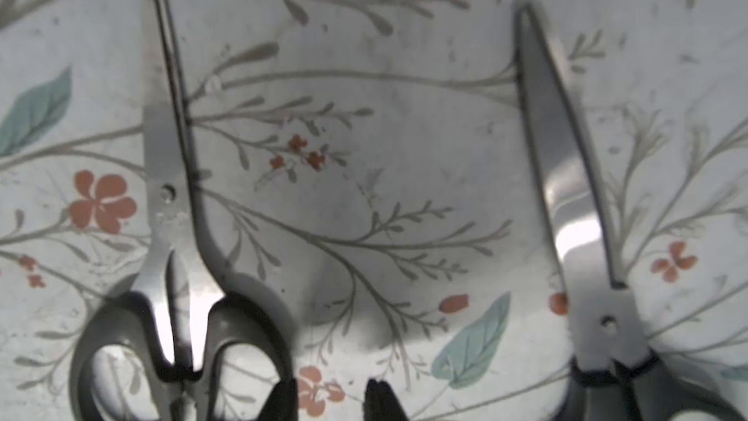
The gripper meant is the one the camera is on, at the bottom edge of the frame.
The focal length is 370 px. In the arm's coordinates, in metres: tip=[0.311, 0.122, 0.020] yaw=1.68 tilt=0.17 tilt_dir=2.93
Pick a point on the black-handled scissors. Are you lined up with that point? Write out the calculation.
Black-handled scissors: pixel (625, 396)
Spot straight below the gripper: (335, 363)
Offset right in the picture ≈ 0.085 m
Offset up in the picture ≈ -0.008 m
Picture right, in the arm's axes = (cos(yaw), sin(yaw)) = (cos(1.68), sin(1.68)) = (-0.109, 0.994)
Picture up, in the arm's axes = (-sin(yaw), cos(yaw)) = (-0.994, -0.109)
Move = offset right × picture right + offset up × picture up = 0.085 × (-0.109, 0.994) + (-0.008) × (-0.994, -0.109) = (-0.001, 0.085) m
Goal = tip + move = (0.311, 0.122) + (-0.001, 0.085) = (0.310, 0.207) m
Distance to move = √((-0.001)² + 0.085²) = 0.085 m
Lined up (within 0.02 m)? 0.085 ≥ 0.02, so no
